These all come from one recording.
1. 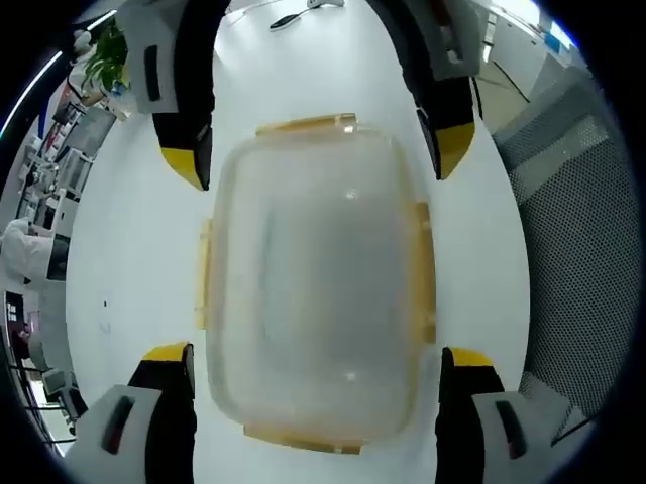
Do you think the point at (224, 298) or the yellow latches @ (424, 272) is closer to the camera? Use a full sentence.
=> Depth-wise, of the point at (224, 298) and the yellow latches @ (424, 272), the nearer is the yellow latches @ (424, 272).
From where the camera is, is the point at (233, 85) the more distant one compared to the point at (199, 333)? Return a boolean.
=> true
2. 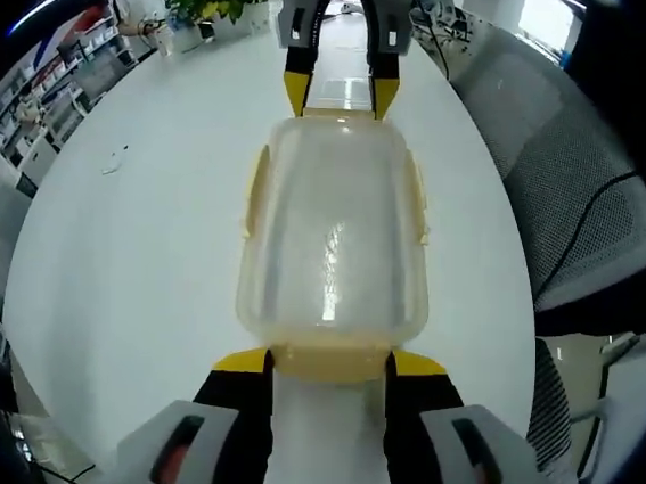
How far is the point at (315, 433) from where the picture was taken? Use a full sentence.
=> The distance from the camera to the point at (315, 433) is 0.143 m.
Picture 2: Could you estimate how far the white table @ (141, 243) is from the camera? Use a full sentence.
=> The camera is separated from the white table @ (141, 243) by 0.222 m.
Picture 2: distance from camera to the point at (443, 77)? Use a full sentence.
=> Judging by eye, the point at (443, 77) is 0.360 m from the camera.
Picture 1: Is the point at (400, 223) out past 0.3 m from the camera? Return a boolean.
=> false
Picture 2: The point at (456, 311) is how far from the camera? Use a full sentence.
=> From the lens, the point at (456, 311) is about 0.178 m away.
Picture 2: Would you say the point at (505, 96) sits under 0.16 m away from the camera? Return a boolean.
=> false
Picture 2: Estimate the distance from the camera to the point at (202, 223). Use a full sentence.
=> In camera coordinates, the point at (202, 223) has a depth of 0.228 m.
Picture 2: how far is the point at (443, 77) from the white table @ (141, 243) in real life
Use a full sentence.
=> The white table @ (141, 243) and the point at (443, 77) sit about 0.578 m from each other.
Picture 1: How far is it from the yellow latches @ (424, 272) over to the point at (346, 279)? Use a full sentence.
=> The distance of the yellow latches @ (424, 272) from the point at (346, 279) is about 0.061 m.
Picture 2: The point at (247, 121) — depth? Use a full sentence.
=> From where the picture was taken, the point at (247, 121) is about 0.297 m away.
